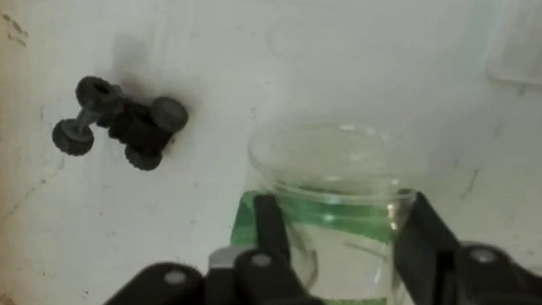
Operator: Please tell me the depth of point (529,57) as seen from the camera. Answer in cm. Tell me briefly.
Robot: Along the camera's viewing axis, point (529,57) is 18.1cm out.
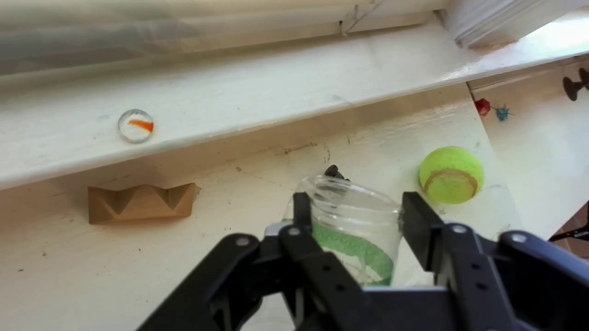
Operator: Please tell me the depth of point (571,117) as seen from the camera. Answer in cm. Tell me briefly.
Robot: Along the camera's viewing axis, point (571,117) is 118.8cm out.
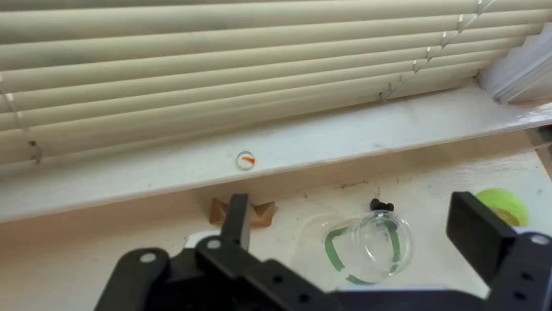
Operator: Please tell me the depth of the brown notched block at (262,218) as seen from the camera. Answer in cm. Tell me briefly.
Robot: Along the camera's viewing axis, the brown notched block at (262,218) is 37.8cm out.
